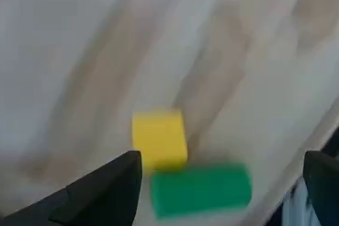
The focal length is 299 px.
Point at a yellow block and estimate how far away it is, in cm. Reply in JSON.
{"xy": [160, 139], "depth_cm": 17.6}
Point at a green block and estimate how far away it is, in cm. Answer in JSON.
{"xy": [200, 187], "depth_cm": 18.0}
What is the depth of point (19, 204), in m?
0.176
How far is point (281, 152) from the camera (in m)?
0.232
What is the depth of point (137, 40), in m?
0.163
